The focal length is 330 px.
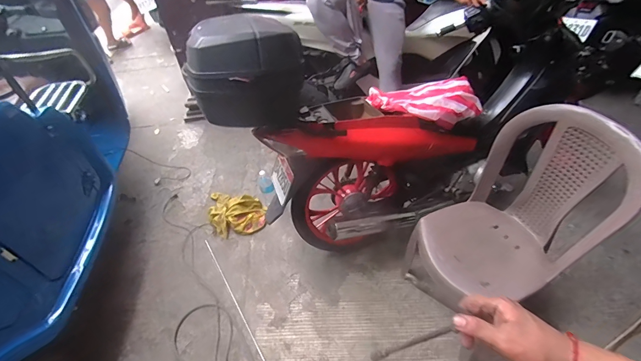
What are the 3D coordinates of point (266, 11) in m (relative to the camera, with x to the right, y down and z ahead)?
(-0.296, -0.925, 1.808)

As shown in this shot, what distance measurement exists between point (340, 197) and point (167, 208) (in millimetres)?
1124

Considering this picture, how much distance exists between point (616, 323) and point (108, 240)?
2407 millimetres

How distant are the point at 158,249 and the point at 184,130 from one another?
1.09m

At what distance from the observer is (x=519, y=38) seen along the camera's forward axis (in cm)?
137.6

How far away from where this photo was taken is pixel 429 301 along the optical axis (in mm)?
1472

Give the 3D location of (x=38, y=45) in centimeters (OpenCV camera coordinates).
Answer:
(-144.4, -68.7, 169.0)

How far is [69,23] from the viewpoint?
161.5 cm

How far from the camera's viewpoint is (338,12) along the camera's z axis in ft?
5.70

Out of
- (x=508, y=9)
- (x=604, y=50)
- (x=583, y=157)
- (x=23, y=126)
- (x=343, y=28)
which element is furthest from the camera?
(x=604, y=50)

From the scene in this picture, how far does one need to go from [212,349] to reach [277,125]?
1.02 metres

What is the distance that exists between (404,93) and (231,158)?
4.450ft

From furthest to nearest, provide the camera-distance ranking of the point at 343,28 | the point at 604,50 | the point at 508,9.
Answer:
the point at 604,50, the point at 343,28, the point at 508,9

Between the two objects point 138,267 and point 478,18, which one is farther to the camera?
point 138,267

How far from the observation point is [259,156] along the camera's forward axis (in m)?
2.24

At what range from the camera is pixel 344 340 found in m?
1.39

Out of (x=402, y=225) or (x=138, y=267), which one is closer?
(x=402, y=225)

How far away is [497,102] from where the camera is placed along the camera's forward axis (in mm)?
1528

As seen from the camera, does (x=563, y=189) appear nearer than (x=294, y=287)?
Yes

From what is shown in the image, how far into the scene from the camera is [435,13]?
6.747ft

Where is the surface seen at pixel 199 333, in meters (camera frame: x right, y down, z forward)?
(-0.538, 0.683, 1.474)

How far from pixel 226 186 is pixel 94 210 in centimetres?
76.4

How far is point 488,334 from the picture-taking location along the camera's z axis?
400mm
